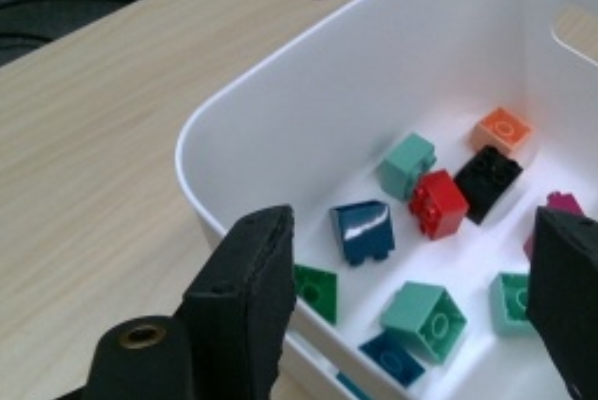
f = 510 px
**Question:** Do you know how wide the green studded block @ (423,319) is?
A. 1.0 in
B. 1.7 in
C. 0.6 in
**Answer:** B

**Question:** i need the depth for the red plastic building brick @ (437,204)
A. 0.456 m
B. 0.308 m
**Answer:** B

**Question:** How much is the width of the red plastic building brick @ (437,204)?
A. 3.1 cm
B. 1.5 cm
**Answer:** A

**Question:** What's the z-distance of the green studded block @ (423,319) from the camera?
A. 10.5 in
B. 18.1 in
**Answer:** A

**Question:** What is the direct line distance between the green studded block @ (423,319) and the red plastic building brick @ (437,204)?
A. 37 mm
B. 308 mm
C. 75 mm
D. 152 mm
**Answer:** C

